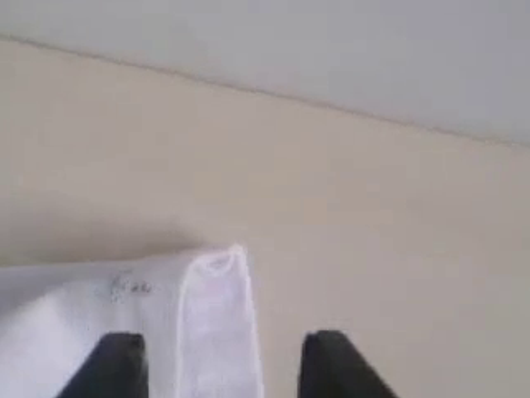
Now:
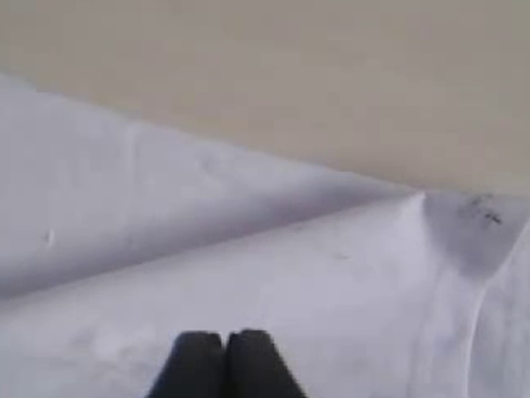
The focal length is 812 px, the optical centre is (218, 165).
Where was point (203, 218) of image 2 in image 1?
out of view
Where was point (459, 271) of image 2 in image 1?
out of view
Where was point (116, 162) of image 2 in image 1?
out of view
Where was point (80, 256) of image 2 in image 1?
out of view
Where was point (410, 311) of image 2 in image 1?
out of view
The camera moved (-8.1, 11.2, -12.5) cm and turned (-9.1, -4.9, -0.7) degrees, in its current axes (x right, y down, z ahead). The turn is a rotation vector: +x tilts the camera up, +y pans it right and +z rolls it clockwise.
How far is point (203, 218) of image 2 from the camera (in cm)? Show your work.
Same point in image 1: out of view, so can't triangulate
Estimated depth ≈ 34.0 cm
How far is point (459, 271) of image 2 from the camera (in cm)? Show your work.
Same point in image 1: out of view, so can't triangulate
Estimated depth ≈ 32.8 cm
